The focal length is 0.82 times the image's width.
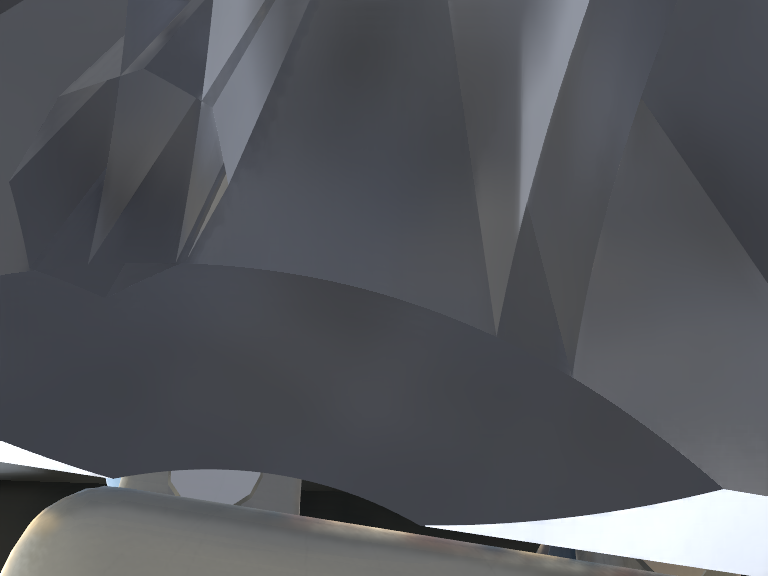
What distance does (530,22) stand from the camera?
0.076ft

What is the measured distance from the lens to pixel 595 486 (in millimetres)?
21

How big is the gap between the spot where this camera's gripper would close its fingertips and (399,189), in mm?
98

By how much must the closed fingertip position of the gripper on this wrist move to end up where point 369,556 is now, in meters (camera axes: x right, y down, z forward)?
(-0.010, 0.038, -0.074)

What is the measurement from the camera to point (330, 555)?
0.154 ft

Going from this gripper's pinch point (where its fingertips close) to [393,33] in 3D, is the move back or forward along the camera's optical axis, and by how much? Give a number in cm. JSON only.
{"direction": "back", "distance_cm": 8.2}

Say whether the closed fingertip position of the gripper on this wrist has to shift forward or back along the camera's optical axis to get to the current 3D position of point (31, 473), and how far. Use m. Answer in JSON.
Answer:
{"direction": "forward", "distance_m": 0.083}

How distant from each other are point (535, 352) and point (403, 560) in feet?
0.11

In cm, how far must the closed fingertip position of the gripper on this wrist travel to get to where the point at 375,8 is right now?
8.0

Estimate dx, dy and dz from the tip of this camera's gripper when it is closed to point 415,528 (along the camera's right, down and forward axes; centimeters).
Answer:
(0.0, 9.2, 7.3)

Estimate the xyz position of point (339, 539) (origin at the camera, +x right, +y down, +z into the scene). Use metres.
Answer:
(-0.003, 0.019, 0.048)

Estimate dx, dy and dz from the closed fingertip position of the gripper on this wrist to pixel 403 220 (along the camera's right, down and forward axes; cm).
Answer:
(-0.9, 1.5, -9.8)

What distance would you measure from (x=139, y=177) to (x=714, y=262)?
2.3cm

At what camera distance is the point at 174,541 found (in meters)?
0.04

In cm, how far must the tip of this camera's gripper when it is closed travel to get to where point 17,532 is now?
16.8
